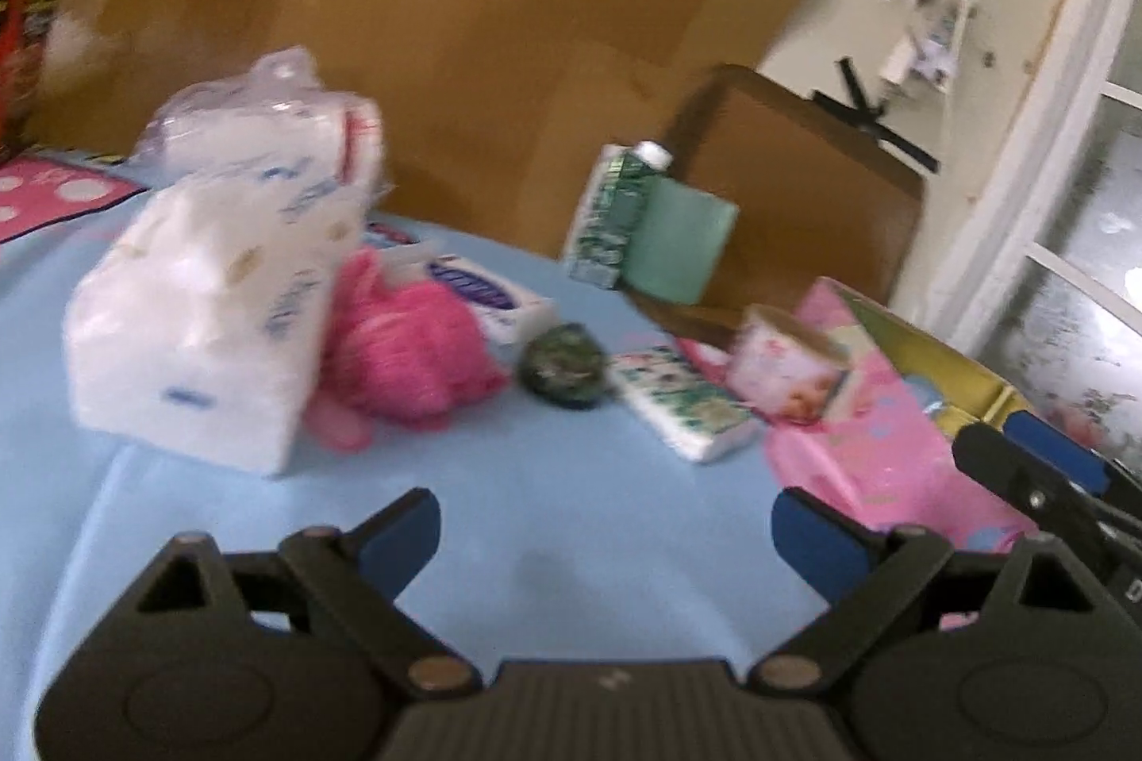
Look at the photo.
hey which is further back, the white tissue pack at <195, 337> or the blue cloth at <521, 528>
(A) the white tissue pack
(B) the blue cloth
B

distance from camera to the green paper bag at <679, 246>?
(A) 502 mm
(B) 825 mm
A

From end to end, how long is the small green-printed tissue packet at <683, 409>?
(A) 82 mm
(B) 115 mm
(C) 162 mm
A

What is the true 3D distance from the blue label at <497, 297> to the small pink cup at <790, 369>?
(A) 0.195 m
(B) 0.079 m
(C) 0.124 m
A

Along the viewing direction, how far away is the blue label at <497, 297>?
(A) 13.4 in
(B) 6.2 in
A

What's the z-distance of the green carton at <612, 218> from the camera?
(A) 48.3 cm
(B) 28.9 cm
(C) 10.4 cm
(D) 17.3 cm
A

